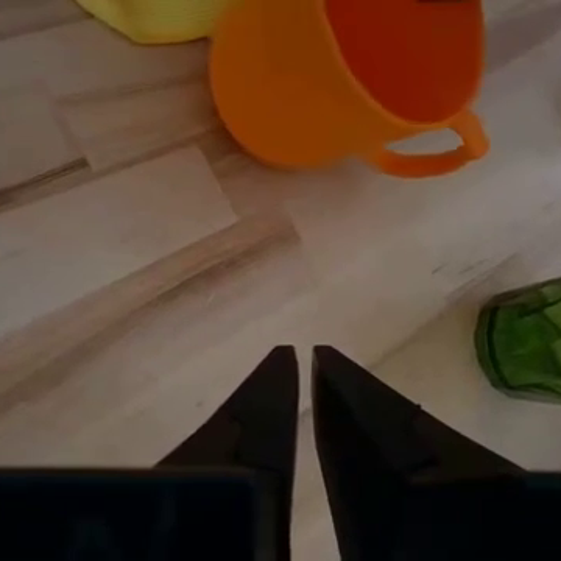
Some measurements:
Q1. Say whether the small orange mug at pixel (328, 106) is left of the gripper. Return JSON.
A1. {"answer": false}

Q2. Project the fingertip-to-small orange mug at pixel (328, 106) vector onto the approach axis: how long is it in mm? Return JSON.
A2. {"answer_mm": 90}

